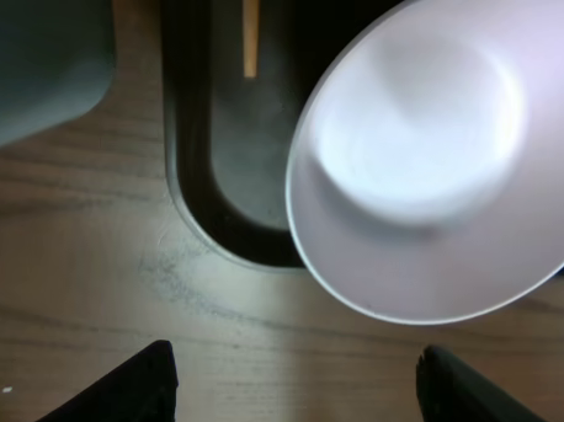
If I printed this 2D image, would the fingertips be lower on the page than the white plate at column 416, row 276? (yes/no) Yes.
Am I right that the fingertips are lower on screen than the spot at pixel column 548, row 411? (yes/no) No.
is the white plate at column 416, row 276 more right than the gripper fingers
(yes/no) Yes.
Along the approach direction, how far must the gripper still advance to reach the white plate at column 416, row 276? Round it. Approx. 7 cm.
